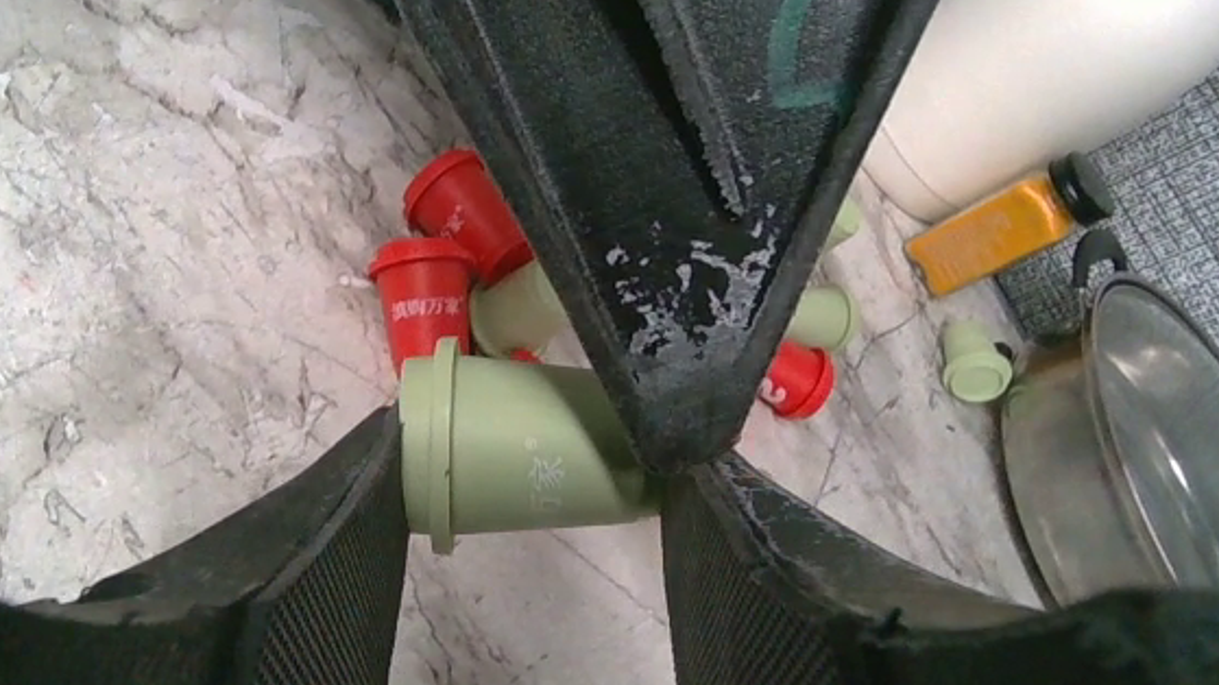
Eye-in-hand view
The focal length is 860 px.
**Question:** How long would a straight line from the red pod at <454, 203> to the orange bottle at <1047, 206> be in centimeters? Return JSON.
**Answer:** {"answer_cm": 36.2}

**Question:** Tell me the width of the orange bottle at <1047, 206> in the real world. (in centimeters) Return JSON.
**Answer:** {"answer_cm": 3.9}

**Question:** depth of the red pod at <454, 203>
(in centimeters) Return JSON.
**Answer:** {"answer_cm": 30.3}

